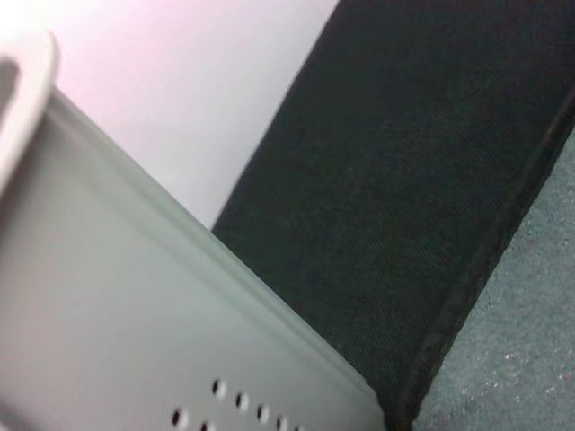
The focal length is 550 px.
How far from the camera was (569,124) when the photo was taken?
11.53 inches
